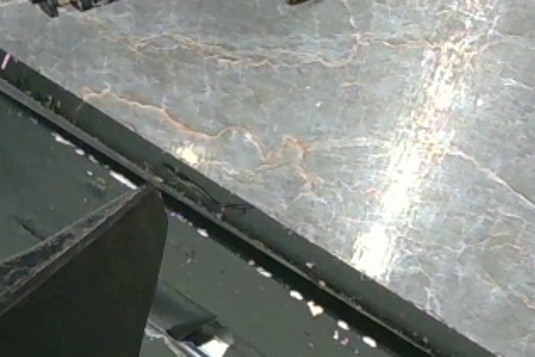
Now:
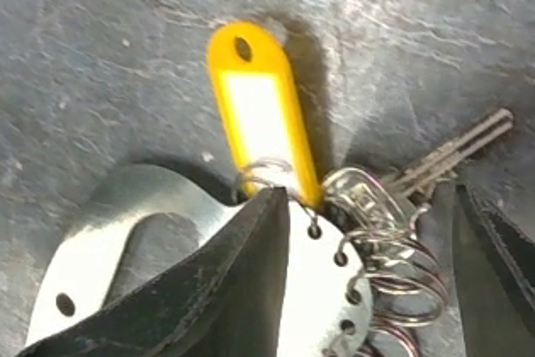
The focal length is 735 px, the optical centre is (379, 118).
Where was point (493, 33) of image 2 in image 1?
out of view
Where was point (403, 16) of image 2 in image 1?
out of view
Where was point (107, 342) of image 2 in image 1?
on the gripper
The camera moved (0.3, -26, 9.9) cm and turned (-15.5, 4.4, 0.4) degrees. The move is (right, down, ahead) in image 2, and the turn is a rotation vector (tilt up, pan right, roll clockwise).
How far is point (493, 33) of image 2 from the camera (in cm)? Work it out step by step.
In image 1: out of view, so can't triangulate
Depth ≈ 14.5 cm
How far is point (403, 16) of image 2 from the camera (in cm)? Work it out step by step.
In image 1: out of view, so can't triangulate
Depth ≈ 15.0 cm
